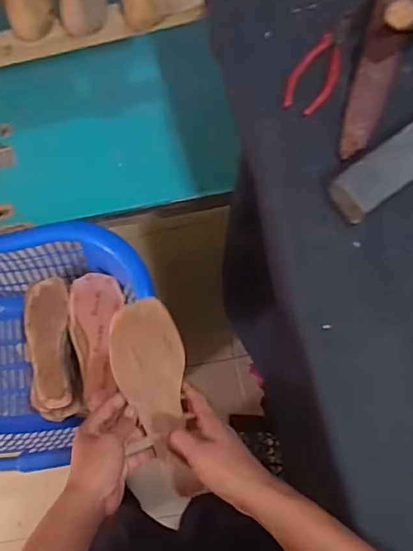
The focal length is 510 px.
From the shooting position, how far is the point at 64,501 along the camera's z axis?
451 mm

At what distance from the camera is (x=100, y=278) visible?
36.85 inches

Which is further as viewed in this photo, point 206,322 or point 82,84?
point 206,322

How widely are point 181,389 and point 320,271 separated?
0.199m

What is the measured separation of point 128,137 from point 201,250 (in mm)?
563

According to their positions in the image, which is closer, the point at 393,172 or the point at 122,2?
the point at 393,172

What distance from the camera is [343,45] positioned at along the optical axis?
26.00 inches

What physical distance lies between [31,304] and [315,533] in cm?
68.3

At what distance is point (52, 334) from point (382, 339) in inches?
22.78

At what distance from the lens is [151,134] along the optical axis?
94.9 cm

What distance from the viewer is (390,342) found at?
583mm

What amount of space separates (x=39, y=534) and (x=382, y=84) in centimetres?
58.8

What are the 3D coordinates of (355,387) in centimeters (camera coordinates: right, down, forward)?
(15.4, 12.4, 56.5)

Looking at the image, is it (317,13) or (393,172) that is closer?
(393,172)

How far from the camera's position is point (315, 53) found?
0.659 m

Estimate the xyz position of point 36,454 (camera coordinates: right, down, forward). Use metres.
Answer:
(-0.285, 0.301, 0.785)

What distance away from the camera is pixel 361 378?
1.864ft

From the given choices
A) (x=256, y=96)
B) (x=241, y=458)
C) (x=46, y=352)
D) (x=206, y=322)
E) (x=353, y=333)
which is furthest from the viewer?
(x=206, y=322)

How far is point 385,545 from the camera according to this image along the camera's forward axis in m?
0.511

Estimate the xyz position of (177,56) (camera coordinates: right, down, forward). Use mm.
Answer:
(-61, -351, 946)

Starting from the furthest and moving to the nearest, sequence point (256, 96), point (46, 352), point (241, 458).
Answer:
point (46, 352), point (256, 96), point (241, 458)

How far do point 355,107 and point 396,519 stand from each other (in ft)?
1.436

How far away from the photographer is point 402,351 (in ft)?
1.902
